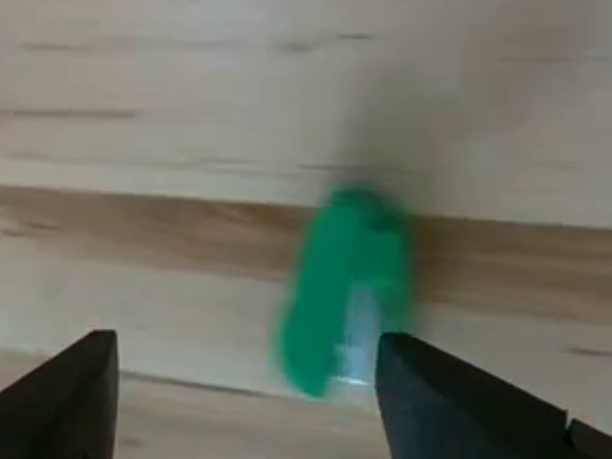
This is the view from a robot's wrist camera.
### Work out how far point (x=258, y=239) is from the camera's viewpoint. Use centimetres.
Around 13.7 cm

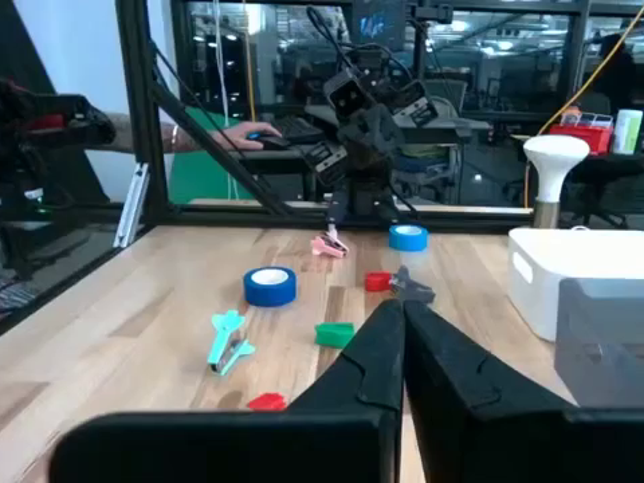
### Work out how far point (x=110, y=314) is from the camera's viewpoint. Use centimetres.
Around 49.0 cm

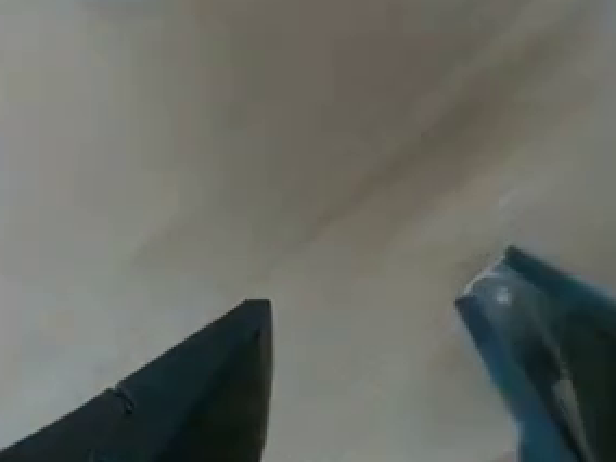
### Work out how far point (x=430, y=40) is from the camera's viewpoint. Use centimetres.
Around 14.6 cm

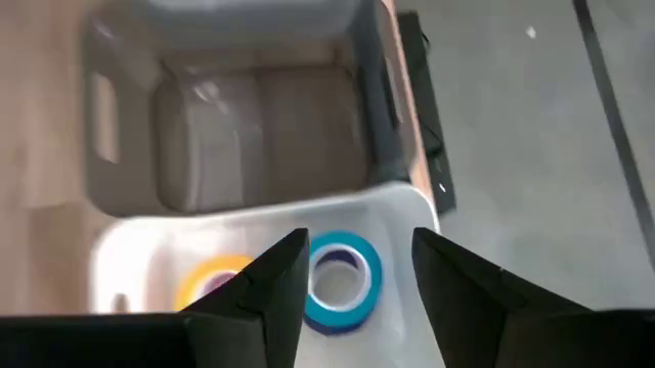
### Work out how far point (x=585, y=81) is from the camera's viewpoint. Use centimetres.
Around 109.6 cm

